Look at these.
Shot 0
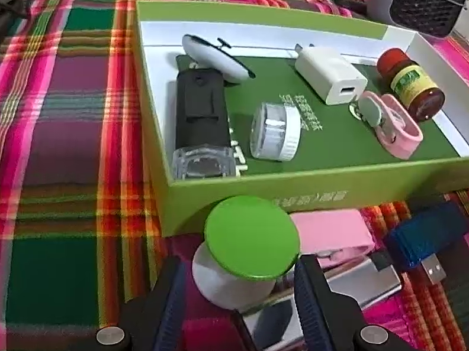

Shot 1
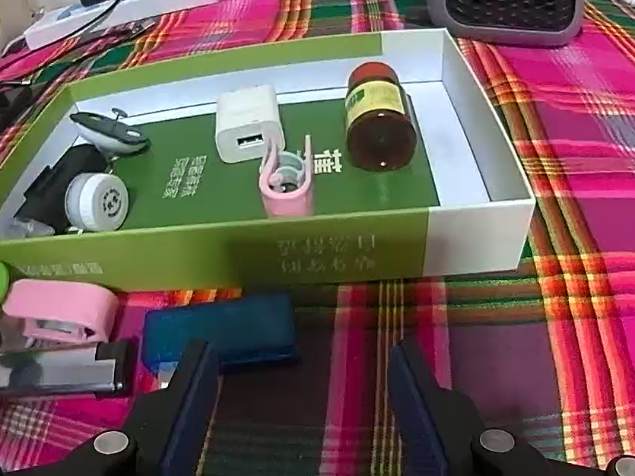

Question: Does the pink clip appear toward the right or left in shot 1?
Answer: left

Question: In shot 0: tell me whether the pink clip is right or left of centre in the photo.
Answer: right

